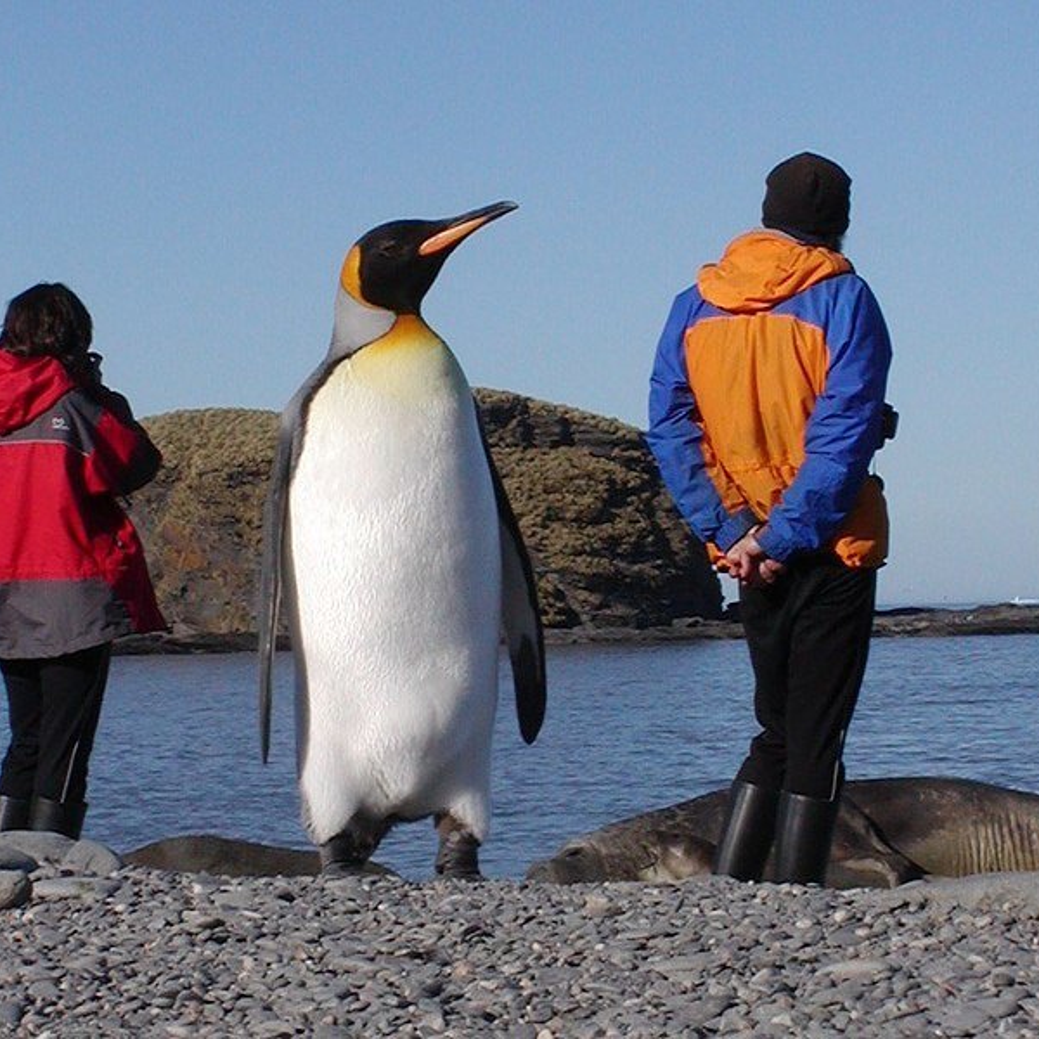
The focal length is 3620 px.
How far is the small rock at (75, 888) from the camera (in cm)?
757.1
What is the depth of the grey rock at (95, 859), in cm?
818.7
